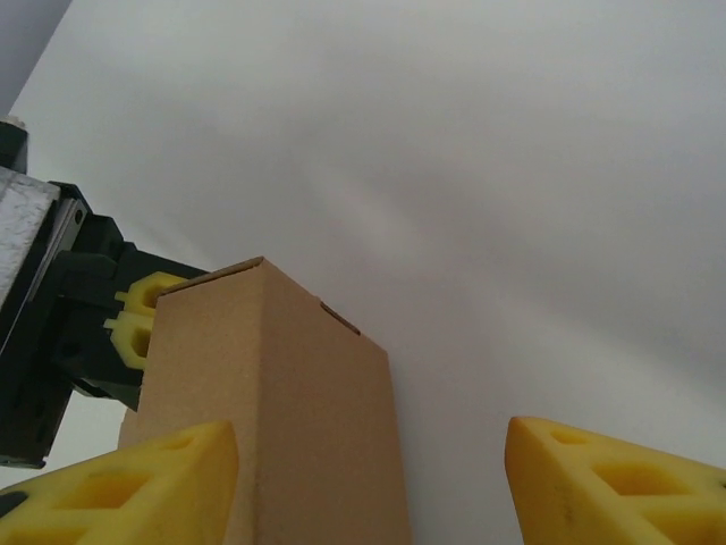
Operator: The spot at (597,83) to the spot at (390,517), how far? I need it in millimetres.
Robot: Approximately 207 millimetres.
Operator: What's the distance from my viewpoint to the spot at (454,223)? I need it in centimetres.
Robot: 21.8 centimetres or so.
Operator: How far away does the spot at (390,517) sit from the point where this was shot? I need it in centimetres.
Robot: It's roughly 16.9 centimetres from the lens.
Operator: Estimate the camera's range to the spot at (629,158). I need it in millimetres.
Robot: Looks like 187 millimetres.
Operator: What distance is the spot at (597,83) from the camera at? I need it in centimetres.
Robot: I'd estimate 20.2 centimetres.
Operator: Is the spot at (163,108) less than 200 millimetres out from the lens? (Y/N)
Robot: N
